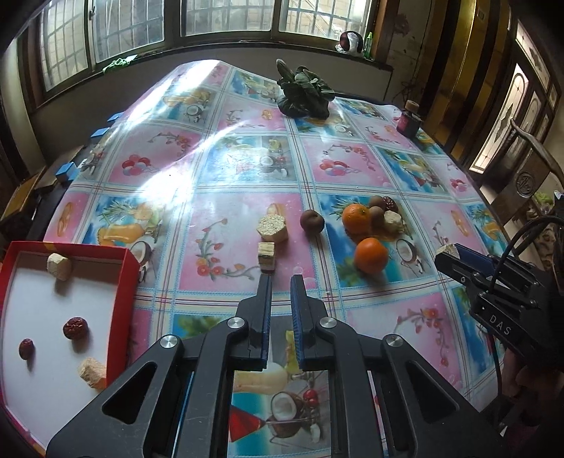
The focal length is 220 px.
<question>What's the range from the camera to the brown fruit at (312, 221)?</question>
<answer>212 millimeters</answer>
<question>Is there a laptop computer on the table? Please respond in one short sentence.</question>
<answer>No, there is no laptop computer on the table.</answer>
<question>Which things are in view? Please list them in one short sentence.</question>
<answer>The view includes a patterned tablecloth, orange fruits, small brown and pale items, a tray, a dark green leafy object, a dark jar, black gripper fingers, a second black gripper, a chair and windows.</answer>
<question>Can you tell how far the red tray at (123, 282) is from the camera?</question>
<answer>143 millimeters</answer>
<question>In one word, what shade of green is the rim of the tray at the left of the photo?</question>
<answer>Red</answer>
